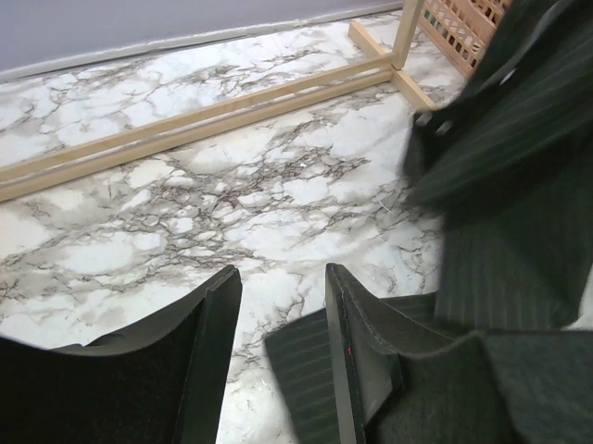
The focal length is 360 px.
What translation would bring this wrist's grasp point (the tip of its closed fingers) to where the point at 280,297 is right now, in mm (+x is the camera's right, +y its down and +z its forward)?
(-14, 57, 241)

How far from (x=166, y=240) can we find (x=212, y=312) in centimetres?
35.0

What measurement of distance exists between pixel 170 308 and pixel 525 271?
1.236 feet

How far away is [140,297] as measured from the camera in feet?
1.266

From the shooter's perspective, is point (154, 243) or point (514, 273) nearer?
point (514, 273)

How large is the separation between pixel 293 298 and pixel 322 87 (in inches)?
12.80

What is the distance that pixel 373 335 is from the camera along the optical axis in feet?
0.250

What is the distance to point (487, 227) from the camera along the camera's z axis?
39.1cm

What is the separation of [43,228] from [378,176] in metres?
0.417

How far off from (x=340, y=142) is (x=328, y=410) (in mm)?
338

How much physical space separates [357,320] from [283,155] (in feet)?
1.394

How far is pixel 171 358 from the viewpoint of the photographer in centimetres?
6.7

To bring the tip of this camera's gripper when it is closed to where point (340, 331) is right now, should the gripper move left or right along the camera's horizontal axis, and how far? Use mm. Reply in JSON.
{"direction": "right", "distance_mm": 18}

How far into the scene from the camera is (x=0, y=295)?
1.254 ft

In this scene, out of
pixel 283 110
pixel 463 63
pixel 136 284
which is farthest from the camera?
pixel 463 63

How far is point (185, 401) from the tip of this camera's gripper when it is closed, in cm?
7.8

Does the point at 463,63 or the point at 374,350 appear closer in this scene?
the point at 374,350

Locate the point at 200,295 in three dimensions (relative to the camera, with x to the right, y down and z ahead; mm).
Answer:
(-29, 20, 106)

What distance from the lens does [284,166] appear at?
48.5cm

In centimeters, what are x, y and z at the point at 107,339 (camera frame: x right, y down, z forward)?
(-4.0, 2.3, 7.5)

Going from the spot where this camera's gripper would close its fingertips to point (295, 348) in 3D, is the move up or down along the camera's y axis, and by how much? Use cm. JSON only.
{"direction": "down", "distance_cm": 10.2}

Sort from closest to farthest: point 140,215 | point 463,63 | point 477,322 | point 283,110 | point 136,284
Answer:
point 477,322, point 136,284, point 140,215, point 283,110, point 463,63

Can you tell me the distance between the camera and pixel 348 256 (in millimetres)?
418

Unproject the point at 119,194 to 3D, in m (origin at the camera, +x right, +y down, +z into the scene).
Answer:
(-0.226, -0.040, 0.453)

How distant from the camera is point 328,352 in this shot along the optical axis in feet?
1.172

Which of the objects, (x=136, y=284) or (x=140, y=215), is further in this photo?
(x=140, y=215)

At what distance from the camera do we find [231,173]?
476 mm
